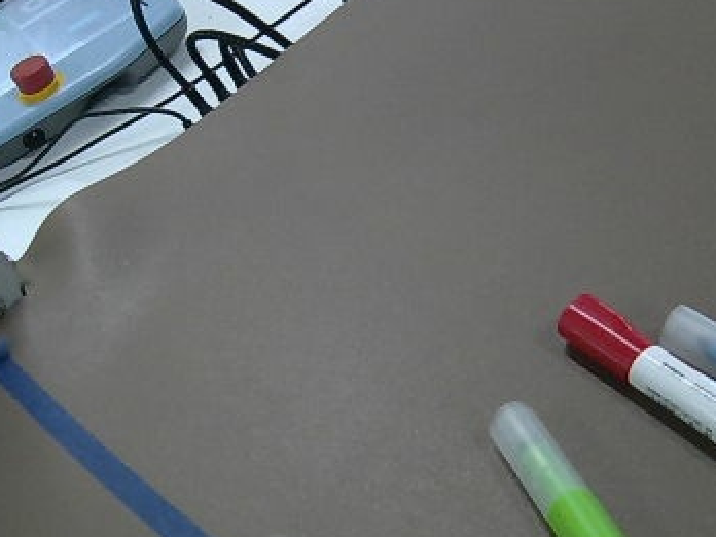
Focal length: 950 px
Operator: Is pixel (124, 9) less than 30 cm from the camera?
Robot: No.
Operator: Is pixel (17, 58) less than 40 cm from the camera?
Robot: No.
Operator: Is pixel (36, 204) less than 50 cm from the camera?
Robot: No.
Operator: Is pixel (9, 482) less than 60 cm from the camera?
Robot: Yes.
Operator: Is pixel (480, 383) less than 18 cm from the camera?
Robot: No.
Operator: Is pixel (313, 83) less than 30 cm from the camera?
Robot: No.
